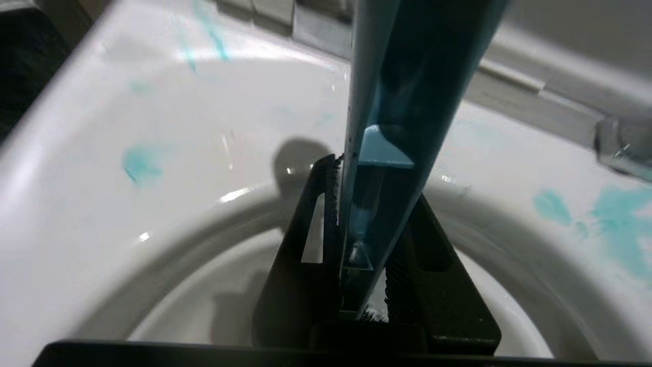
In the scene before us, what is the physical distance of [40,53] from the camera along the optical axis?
343 millimetres

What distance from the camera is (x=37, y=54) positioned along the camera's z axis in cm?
34.4

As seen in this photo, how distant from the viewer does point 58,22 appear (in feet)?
1.031
